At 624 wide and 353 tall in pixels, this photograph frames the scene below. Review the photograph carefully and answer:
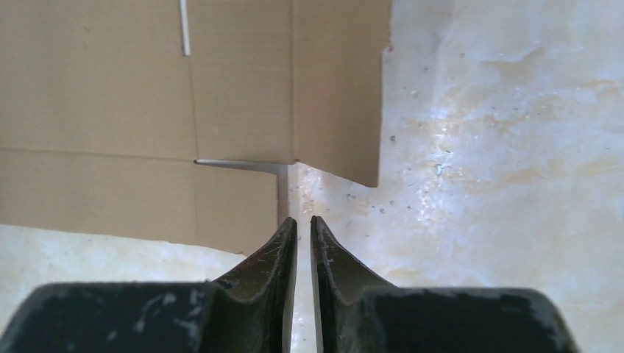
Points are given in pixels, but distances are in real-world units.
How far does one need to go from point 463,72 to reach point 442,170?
0.168ft

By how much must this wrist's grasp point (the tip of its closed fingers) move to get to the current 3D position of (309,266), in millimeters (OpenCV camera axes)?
(2, 37, 59)

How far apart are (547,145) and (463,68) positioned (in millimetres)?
59

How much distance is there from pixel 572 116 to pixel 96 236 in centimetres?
30.7

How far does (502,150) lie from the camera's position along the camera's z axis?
16.5 cm

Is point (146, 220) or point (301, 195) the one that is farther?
point (146, 220)

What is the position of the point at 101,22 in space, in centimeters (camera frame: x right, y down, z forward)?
(-12.3, -9.1, 18.3)

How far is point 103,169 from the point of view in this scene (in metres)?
0.214

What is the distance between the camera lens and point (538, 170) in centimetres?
16.5

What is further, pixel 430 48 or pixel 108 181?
pixel 108 181

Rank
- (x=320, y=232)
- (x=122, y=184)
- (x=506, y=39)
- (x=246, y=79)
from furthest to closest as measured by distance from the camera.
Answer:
(x=122, y=184), (x=246, y=79), (x=506, y=39), (x=320, y=232)

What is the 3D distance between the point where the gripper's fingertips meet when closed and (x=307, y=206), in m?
0.046

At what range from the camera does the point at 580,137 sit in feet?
0.513

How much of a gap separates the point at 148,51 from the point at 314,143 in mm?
111

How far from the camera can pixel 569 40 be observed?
0.478ft

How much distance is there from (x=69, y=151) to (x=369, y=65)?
209 millimetres

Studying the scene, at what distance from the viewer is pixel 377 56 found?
123 mm

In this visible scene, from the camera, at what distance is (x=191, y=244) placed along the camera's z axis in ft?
0.718

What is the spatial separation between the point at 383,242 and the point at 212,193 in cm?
11.2

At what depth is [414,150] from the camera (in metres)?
0.173

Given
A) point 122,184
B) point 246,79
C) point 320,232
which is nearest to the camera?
point 320,232

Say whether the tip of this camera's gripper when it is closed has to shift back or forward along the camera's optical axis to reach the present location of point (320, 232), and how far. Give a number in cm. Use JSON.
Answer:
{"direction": "back", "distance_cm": 2.9}

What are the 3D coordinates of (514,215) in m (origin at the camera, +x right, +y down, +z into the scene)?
(0.111, 0.020, 0.174)

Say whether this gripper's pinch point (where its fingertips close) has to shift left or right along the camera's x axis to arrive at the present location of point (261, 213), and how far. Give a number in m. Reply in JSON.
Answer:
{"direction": "left", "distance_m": 0.028}

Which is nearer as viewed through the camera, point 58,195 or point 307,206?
point 307,206

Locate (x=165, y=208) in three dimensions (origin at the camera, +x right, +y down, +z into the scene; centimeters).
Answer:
(-9.9, 2.0, 21.4)

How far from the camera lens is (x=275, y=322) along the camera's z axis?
7.3 cm
